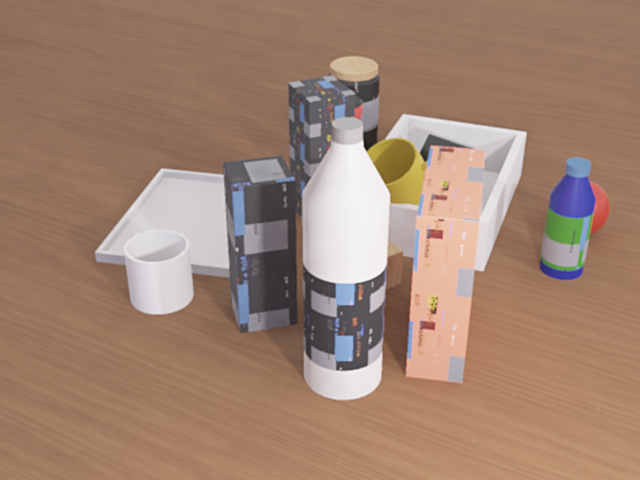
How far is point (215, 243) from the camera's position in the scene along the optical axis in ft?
4.177

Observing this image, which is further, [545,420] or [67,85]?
[67,85]

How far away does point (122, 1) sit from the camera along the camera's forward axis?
7.408 ft

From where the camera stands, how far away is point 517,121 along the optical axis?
1640 millimetres

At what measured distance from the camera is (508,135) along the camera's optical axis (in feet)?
4.662

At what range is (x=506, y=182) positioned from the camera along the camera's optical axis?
1289 millimetres

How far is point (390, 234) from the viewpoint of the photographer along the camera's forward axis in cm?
124.3

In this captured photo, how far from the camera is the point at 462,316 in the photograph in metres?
0.976

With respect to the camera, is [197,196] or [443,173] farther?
[197,196]

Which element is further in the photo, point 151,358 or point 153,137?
point 153,137

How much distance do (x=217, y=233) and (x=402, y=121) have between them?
0.369 meters

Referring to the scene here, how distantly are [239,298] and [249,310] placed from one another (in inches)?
0.89

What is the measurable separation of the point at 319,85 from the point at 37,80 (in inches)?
31.07

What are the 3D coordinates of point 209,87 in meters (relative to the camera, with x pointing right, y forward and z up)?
(-0.216, 1.776, 0.299)

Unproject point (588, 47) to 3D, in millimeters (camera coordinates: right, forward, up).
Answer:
(586, 1977, 420)

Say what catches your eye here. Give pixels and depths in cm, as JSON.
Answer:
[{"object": "bottle", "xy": [344, 268], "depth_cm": 91.0}, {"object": "box", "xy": [444, 263], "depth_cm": 94.6}]

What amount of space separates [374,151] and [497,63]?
748 millimetres

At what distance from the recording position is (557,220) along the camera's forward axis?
3.820 feet
